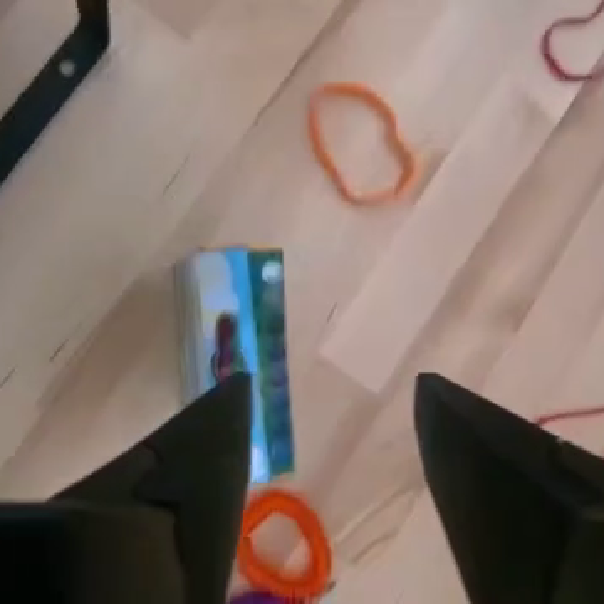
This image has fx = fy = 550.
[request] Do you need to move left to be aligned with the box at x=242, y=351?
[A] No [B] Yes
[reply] [B] Yes
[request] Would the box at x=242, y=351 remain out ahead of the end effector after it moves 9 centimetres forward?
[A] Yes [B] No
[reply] [B] No
